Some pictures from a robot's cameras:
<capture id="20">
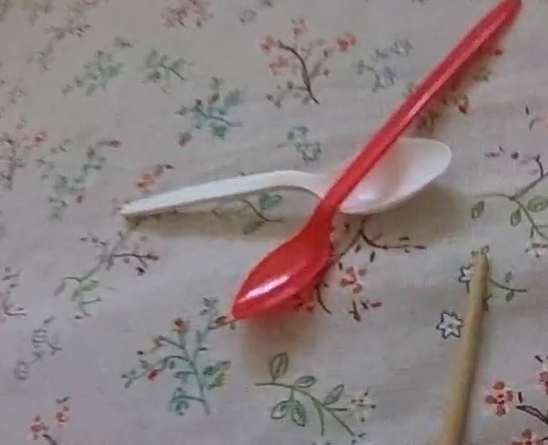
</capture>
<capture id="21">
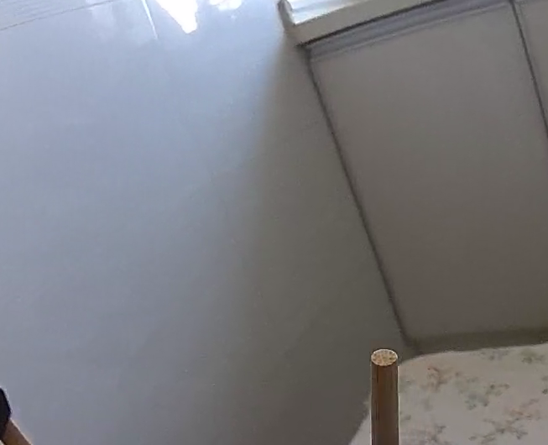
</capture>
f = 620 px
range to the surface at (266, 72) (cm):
100.6
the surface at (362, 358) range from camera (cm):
109.9
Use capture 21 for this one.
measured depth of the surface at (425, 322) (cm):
119.6
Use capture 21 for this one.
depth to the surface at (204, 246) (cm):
84.0
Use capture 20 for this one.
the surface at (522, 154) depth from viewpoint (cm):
21.3
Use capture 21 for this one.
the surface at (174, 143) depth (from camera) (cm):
82.3
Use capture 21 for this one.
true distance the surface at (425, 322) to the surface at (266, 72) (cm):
57.4
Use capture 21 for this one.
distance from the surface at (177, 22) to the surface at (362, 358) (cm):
65.4
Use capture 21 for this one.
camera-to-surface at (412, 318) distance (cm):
121.1
